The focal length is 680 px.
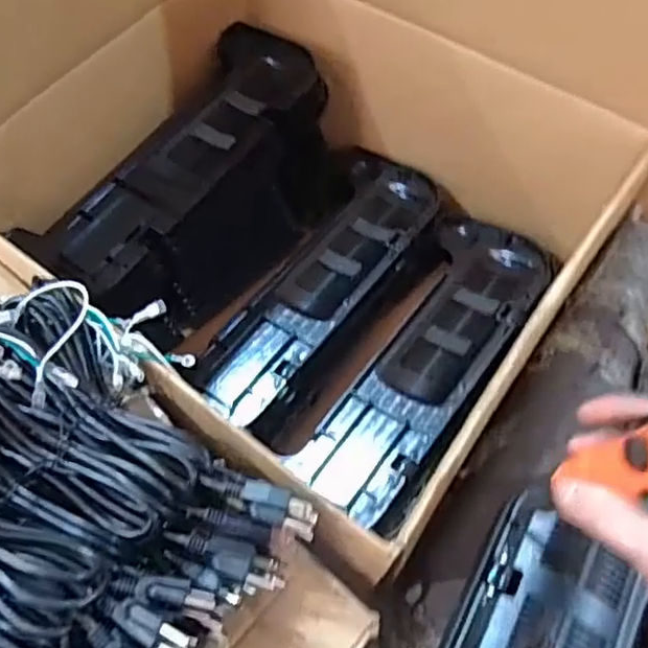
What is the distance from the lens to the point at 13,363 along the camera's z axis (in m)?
0.536

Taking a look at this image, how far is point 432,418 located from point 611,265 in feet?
0.862

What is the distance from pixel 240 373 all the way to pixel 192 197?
8.68 inches

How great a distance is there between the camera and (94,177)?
865 mm

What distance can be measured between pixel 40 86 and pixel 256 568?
57.3cm

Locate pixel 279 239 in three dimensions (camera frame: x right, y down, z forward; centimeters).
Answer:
(-6.6, -12.2, 98.2)

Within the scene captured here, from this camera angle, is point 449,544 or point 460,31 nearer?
point 449,544

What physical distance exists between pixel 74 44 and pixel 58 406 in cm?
45.3

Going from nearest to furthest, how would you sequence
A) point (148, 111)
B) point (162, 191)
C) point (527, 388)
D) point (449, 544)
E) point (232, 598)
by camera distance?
point (232, 598)
point (449, 544)
point (527, 388)
point (162, 191)
point (148, 111)

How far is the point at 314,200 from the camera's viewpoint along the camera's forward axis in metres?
1.008

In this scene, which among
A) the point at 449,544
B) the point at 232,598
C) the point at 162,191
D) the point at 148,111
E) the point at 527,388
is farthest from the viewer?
the point at 148,111

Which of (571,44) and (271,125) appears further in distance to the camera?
(271,125)

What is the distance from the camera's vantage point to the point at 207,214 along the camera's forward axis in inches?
33.07

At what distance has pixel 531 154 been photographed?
2.952ft

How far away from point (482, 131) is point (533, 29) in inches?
5.78

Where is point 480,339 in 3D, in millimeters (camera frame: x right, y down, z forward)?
(185, 18, 851)

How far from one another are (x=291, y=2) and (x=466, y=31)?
232 mm

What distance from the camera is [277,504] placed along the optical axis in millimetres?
506

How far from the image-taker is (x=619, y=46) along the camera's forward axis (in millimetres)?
752

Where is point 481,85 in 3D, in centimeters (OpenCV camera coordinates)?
(19.6, -30.3, 88.6)

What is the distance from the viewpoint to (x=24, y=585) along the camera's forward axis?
452 mm

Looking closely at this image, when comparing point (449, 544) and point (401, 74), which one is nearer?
point (449, 544)

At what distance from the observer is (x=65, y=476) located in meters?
0.520
